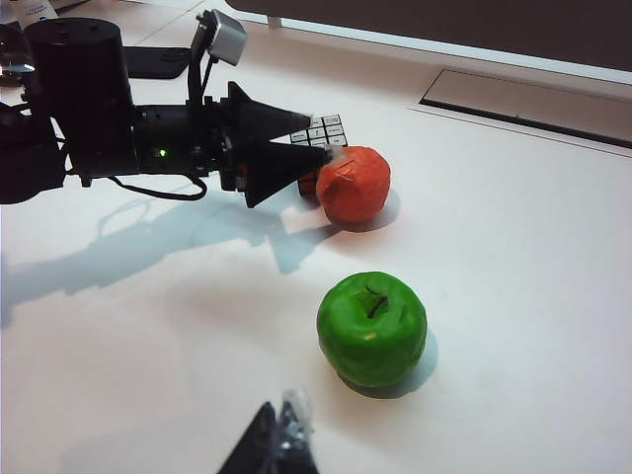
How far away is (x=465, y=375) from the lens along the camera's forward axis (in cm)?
34.6

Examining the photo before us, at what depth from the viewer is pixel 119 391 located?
362mm

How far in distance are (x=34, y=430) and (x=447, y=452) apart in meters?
0.311

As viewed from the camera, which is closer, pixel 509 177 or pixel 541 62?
pixel 509 177

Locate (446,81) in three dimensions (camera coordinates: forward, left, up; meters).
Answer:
(0.625, -0.174, 0.214)

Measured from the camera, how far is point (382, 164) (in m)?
0.433

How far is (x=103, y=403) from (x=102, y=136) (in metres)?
0.208

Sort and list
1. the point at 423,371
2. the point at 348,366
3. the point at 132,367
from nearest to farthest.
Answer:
the point at 348,366, the point at 423,371, the point at 132,367

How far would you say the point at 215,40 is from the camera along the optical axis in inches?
12.63

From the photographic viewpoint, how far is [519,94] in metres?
0.587

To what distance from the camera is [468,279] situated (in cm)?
40.5

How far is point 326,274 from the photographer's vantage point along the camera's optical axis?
0.423m

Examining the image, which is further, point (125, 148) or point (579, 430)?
point (125, 148)

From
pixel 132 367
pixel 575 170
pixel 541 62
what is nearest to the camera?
pixel 132 367

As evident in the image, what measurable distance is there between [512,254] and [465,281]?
2.20 inches

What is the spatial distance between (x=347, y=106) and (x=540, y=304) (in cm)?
35.8

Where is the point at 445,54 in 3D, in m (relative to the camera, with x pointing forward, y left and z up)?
(0.673, -0.185, 0.270)

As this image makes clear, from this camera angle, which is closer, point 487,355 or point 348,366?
point 348,366

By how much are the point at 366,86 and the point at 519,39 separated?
0.683ft

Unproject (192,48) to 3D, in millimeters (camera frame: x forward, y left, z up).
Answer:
(329, 94, 136)

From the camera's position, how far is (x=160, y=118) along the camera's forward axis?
0.358 metres

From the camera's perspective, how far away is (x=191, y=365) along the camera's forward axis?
1.219ft

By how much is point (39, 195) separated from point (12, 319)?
181 mm
